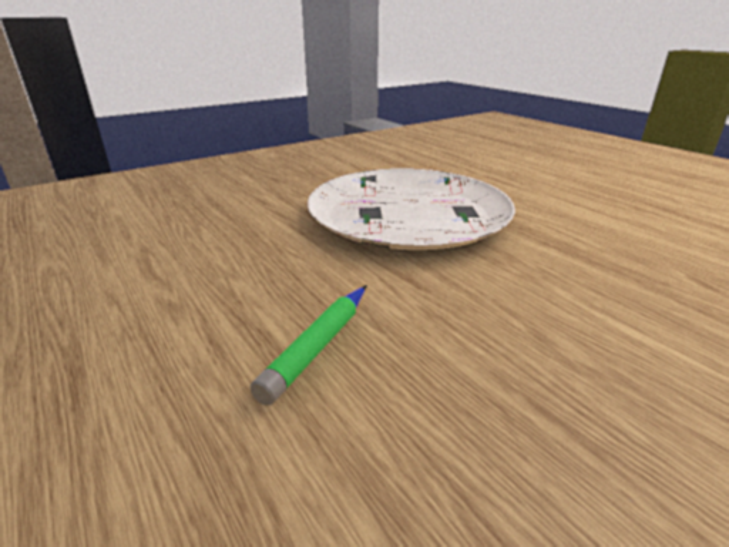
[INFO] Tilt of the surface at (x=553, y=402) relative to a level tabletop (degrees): 0
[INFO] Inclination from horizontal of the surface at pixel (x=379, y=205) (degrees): 0
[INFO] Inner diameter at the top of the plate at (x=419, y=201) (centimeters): 19.7
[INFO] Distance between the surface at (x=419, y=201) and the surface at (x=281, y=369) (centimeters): 29.1
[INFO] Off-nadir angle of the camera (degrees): 60
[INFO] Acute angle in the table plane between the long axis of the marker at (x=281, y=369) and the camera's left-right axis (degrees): 63
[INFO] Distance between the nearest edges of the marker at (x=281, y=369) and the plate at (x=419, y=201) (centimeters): 5.1
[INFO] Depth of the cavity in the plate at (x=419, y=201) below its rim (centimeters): 1.5
